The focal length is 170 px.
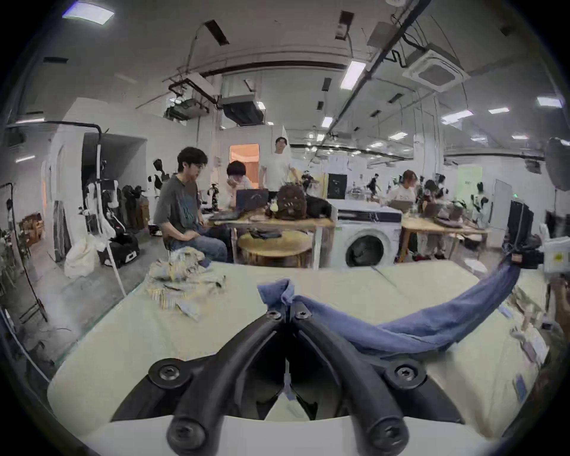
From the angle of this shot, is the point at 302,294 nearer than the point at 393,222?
Yes

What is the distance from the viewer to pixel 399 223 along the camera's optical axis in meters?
1.182

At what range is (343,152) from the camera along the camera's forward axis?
23.376 feet

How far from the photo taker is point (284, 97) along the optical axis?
5.986m

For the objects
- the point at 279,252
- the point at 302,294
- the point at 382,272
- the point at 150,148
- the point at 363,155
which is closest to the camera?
the point at 302,294

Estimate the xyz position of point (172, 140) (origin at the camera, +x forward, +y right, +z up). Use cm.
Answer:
(393.7, -343.9, 268.3)

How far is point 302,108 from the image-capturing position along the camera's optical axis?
6.206 m

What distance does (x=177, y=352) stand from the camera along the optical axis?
1.094ft

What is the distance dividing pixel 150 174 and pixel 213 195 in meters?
2.154

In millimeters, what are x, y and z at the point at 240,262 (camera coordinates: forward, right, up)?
(1670, -457, -349)

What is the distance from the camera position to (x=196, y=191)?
1.434m

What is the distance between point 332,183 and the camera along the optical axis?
23.990 ft

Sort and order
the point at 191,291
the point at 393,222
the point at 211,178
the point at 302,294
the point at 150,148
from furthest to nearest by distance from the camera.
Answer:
the point at 211,178, the point at 150,148, the point at 393,222, the point at 302,294, the point at 191,291

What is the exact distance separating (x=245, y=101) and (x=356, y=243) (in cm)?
477.6

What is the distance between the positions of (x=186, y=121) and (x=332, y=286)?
6666 mm

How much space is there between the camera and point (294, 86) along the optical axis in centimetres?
521.3

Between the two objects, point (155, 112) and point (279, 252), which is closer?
point (279, 252)

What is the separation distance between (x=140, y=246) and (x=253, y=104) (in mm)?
4590

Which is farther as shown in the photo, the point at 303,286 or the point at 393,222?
the point at 393,222

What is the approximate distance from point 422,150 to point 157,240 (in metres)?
8.458

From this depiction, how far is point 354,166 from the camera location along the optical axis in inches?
285.96

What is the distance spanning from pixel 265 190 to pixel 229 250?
683 mm

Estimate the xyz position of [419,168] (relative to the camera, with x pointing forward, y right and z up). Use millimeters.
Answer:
(4852, 5125, 2277)
